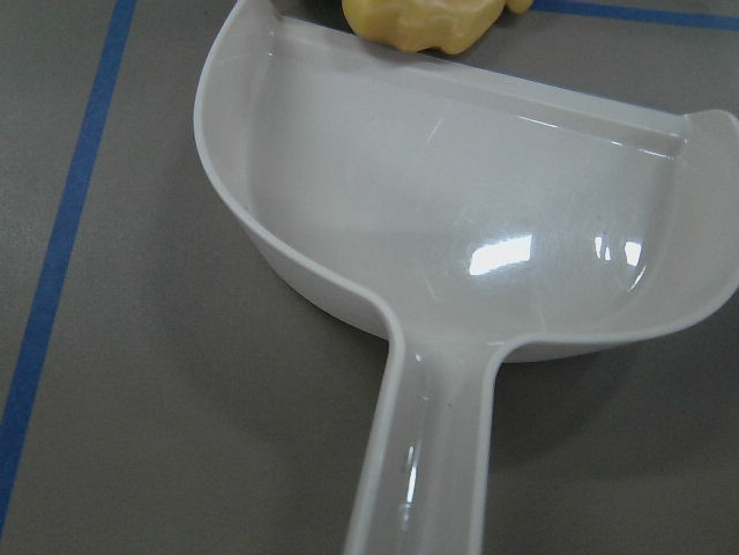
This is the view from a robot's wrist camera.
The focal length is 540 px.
Question: Is the spot at x=310, y=511 at a shallower depth than the spot at x=370, y=493? Reply YES or NO.
Answer: NO

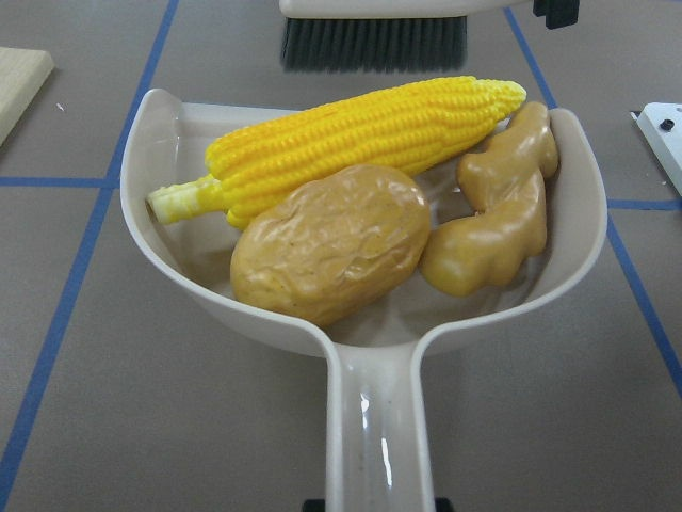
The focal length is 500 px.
Question: Is the spot at x=318, y=173 at a shallower depth than the spot at x=16, y=133? Reply YES or NO.
Answer: YES

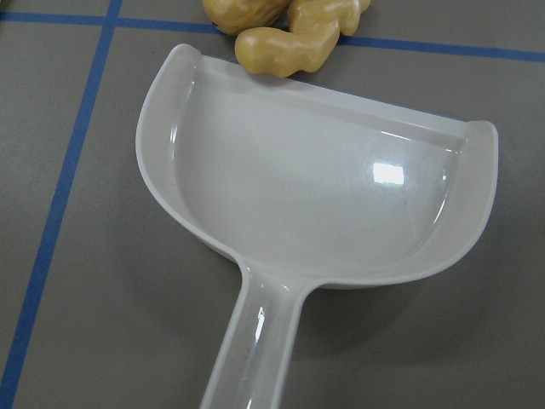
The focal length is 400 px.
Question: Is the spot at x=335, y=259 at a shallower depth than the spot at x=441, y=31? Reply YES or NO.
Answer: YES

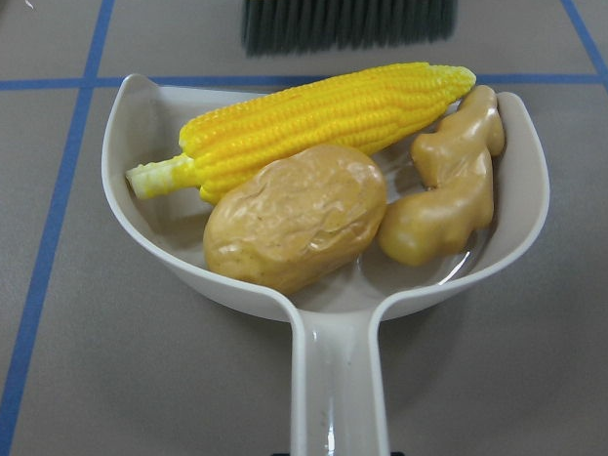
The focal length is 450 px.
Question: Is the spot at x=160, y=404 at a shallower depth than the spot at x=427, y=122? Reply YES or NO.
Answer: YES

